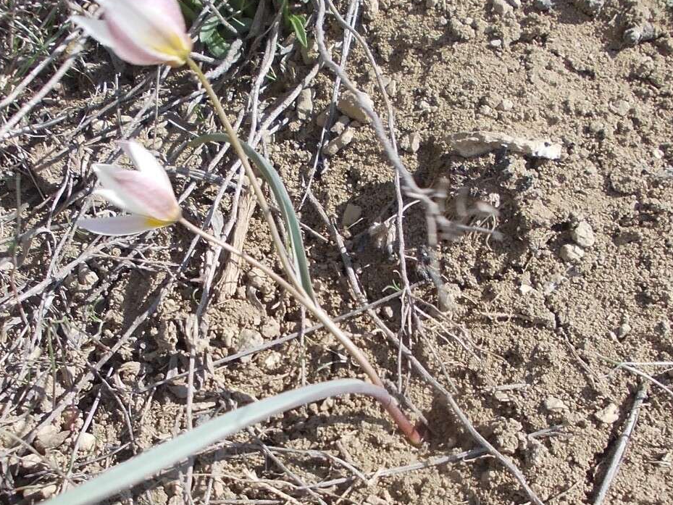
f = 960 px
Give me the direct distance from the pink tulip flower at (138,23) to the bent stem at (324,322). Reply in plain English. -> From the pink tulip flower at (138,23) to the bent stem at (324,322) it is 94 millimetres.
Report the depth value at the grass blade at (279,199). Reply in plain English. -> From the look of it, the grass blade at (279,199) is 276 millimetres from the camera.
What's the camera's distance to the pink tulip flower at (138,23)? Reply in plain English. -> The camera sees the pink tulip flower at (138,23) at a depth of 242 millimetres.
Give me the range from the camera to the bent stem at (324,322). Reply in plain English. -> The distance between the lens and the bent stem at (324,322) is 272 millimetres.
